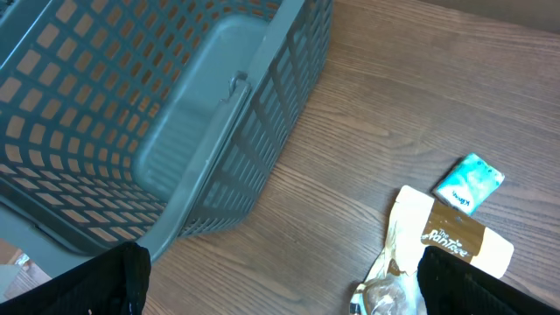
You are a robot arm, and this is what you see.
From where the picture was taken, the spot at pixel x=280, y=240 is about 43 centimeters away.
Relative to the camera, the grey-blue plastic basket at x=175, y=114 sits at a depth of 51 centimeters.
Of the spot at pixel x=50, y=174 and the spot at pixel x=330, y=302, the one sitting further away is the spot at pixel x=330, y=302.
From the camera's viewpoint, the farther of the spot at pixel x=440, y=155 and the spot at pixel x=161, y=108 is the spot at pixel x=161, y=108.
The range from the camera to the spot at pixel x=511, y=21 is 46 centimeters.
